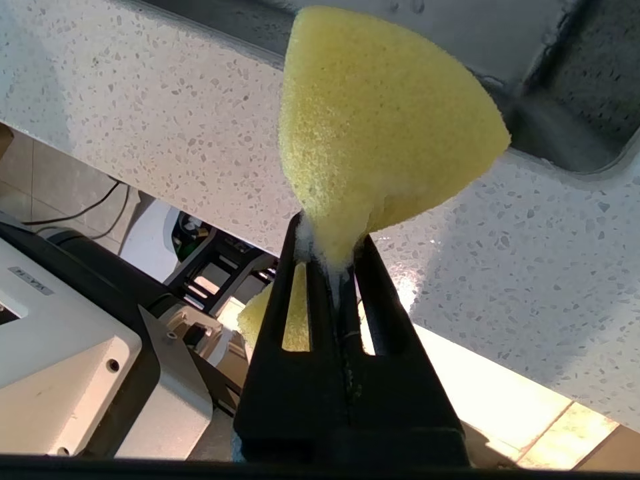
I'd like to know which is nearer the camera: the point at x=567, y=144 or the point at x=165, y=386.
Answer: the point at x=567, y=144
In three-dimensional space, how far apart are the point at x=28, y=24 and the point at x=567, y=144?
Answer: approximately 12.2 inches
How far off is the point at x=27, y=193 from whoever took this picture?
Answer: approximately 56.1 inches
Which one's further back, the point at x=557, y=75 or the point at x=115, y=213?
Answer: the point at x=115, y=213
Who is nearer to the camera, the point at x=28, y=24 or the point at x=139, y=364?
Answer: the point at x=28, y=24
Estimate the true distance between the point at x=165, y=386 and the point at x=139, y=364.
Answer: approximately 1.3 inches
